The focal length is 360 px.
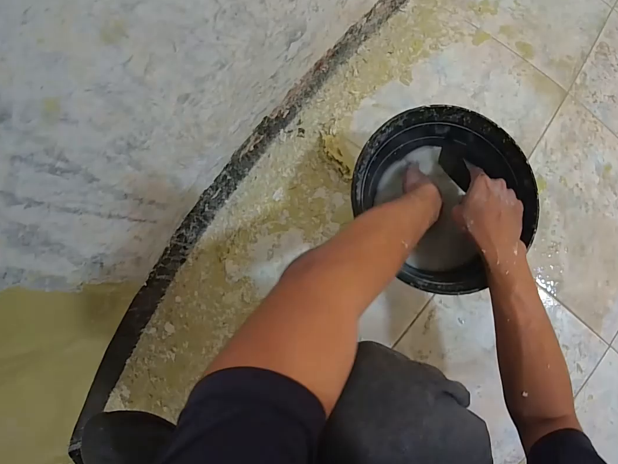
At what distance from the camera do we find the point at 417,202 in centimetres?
39.0

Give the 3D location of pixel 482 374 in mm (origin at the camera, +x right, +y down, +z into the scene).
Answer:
(319, 272, 584)

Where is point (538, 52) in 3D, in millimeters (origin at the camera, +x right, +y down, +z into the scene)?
(492, -409, 605)

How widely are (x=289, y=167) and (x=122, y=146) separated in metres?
0.360

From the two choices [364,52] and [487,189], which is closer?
[487,189]

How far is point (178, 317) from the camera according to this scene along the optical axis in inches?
28.43

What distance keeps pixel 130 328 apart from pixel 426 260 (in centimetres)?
61.4

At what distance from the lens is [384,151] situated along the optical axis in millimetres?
471

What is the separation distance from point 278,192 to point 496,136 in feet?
1.363

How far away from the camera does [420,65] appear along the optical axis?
2.161 ft

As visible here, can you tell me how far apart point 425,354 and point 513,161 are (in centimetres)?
38.5

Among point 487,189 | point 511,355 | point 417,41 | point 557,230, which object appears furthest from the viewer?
point 417,41

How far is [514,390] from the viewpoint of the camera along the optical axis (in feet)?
1.112

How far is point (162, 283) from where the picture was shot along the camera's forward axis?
0.692m

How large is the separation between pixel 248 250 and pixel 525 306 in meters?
0.510

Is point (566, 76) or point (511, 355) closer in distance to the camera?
point (511, 355)

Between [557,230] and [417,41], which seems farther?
[417,41]

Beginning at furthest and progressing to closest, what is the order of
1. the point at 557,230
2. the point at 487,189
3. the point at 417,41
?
the point at 417,41
the point at 557,230
the point at 487,189

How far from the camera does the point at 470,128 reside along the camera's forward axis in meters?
0.434

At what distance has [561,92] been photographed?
58.8cm

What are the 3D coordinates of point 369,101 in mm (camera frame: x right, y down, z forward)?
(113, -258, 673)

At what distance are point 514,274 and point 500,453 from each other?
0.479m

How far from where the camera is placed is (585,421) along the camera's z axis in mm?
512
